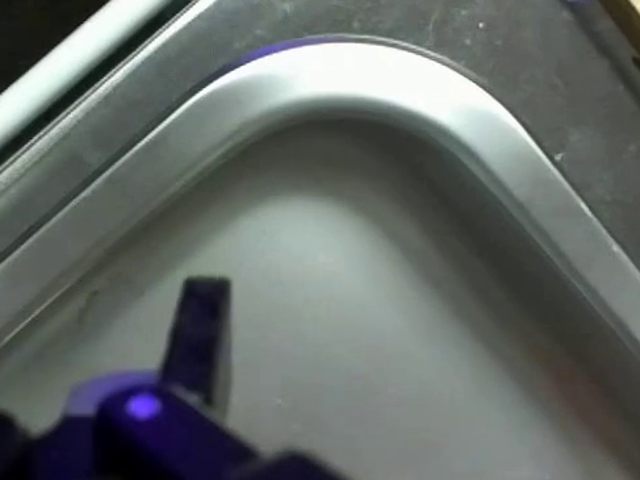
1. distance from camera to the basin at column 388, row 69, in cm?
41.7cm
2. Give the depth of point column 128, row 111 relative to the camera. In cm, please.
42.3cm
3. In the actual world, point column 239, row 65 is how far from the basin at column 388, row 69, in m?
0.064m
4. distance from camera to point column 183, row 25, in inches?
16.6in
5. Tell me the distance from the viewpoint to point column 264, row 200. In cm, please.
56.2cm
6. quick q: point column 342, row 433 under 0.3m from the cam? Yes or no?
no
